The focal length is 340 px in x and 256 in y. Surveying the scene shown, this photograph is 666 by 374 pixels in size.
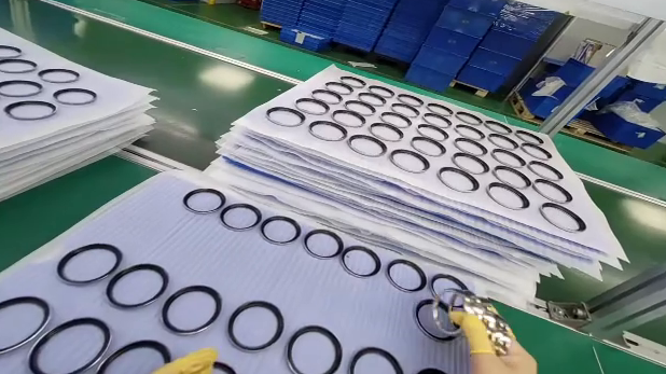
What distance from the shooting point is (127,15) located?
1.502m

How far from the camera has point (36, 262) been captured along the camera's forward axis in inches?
15.54

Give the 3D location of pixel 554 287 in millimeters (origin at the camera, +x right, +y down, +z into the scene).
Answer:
(732, 424, 1254)

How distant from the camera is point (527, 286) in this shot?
545 millimetres

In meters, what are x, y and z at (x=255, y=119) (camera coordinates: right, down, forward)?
(-0.105, -0.120, 0.447)

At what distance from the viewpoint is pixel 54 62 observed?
1.869 feet

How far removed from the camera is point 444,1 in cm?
318.9

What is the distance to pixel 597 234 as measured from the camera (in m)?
0.443

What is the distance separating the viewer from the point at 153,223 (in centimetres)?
46.4

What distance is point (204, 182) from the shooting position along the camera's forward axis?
1.734ft

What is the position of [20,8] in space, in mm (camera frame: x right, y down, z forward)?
(-1279, -949, 1216)

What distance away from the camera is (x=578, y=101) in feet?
2.914
